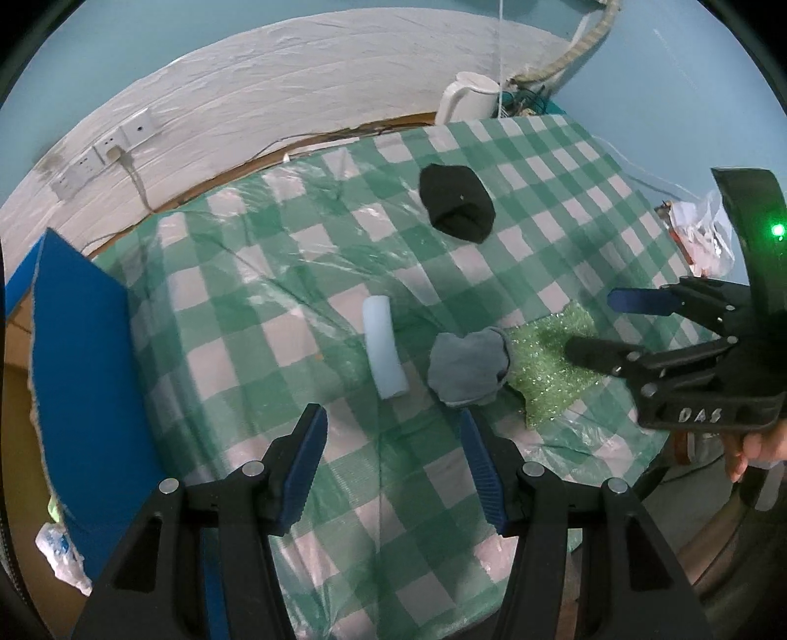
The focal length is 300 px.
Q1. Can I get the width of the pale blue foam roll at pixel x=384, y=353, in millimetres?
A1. 20 millimetres

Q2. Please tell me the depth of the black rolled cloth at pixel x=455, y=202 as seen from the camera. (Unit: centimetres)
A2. 21.3 centimetres

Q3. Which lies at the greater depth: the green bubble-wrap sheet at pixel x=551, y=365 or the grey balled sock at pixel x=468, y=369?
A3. The green bubble-wrap sheet

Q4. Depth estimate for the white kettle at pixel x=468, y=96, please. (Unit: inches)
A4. 22.4 inches

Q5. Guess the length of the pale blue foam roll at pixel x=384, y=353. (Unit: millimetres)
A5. 71 millimetres

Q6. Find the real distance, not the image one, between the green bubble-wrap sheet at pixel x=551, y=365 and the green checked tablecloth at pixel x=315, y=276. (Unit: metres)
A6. 0.196 metres

